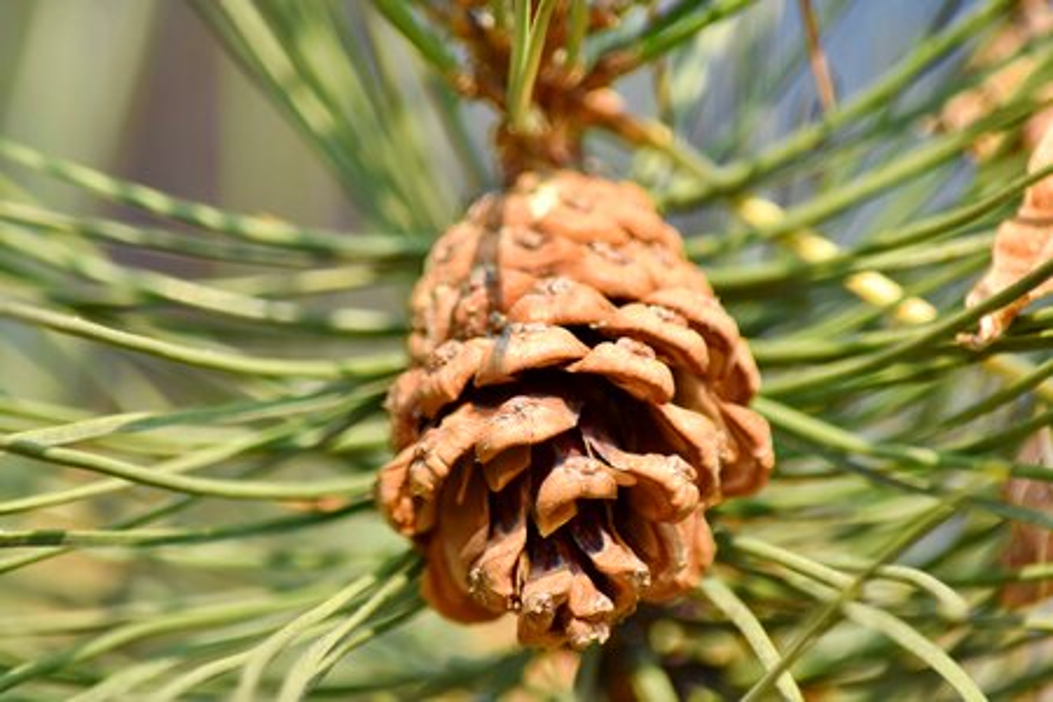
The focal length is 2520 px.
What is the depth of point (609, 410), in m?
0.30
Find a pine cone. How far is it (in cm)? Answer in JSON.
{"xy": [569, 410], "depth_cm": 29.1}
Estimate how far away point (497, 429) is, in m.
0.29
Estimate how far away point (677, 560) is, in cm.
29.5
